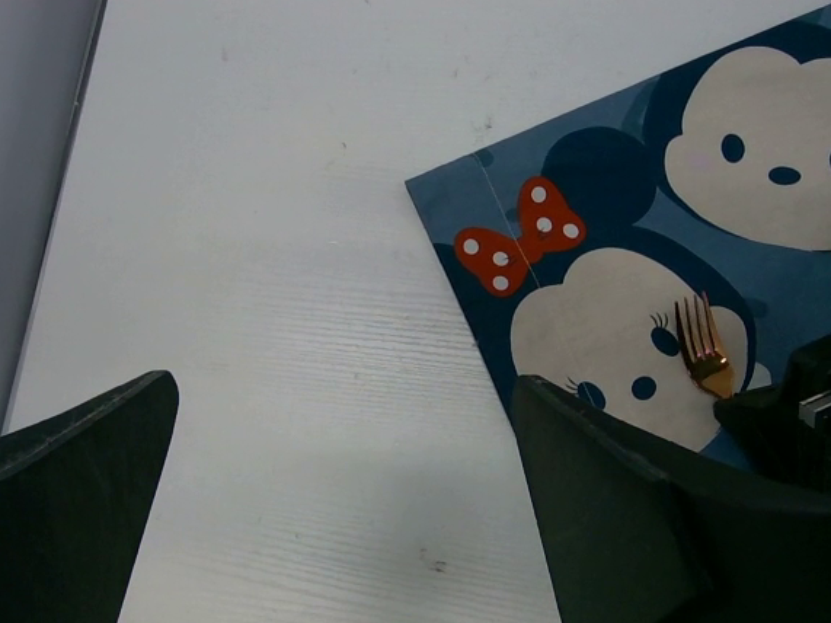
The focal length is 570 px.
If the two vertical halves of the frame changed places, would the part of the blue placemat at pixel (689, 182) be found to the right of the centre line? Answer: No.
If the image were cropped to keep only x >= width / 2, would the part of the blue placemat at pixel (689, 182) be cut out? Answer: No.
